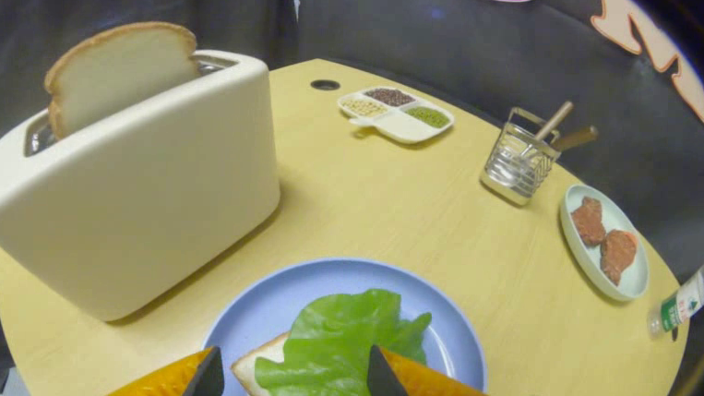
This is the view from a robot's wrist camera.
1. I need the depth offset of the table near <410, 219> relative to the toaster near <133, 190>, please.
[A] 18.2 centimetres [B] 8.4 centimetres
A
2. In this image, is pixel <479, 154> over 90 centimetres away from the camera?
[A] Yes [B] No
B
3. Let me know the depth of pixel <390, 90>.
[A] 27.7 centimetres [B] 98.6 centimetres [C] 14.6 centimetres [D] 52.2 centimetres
D
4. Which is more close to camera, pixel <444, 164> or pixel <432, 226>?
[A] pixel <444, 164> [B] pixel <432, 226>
B
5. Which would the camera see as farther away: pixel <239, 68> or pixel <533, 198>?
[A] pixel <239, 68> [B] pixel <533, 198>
B
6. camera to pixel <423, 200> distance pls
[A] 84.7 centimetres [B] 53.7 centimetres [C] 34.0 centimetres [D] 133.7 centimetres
C
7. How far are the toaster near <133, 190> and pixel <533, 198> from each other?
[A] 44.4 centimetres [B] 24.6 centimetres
A
